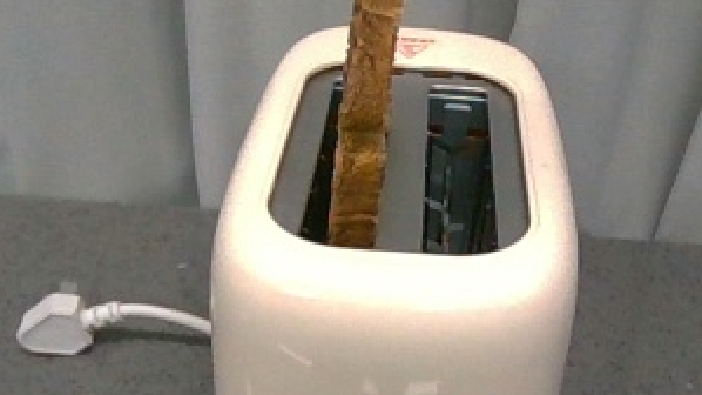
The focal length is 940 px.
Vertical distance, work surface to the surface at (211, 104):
0.076 metres
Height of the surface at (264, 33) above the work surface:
0.124 metres
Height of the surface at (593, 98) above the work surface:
0.099 metres
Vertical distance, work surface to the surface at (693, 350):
0.000 metres
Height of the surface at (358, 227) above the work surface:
0.167 metres
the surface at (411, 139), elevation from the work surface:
0.161 metres
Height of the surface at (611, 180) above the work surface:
0.040 metres
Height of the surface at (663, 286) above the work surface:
0.000 metres
